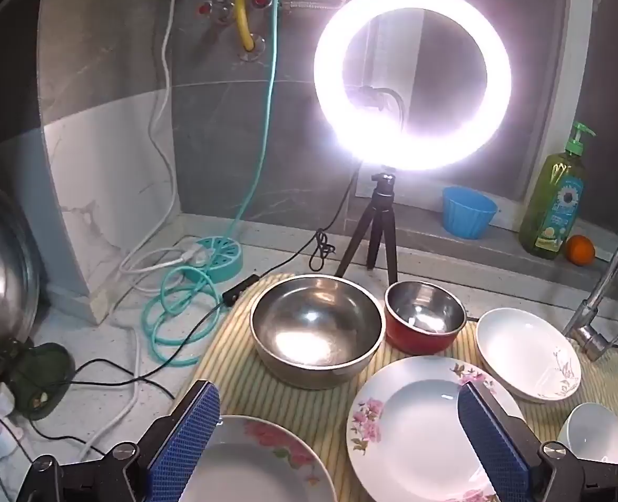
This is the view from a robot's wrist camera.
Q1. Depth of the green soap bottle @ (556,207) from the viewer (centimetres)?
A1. 46.6 centimetres

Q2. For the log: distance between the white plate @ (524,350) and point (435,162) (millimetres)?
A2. 307 millimetres

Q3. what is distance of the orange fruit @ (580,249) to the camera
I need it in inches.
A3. 19.6 inches

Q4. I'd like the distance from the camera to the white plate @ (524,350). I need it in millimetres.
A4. 390 millimetres

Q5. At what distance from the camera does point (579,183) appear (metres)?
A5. 0.428 metres

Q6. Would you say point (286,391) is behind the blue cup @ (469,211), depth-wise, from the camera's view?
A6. no

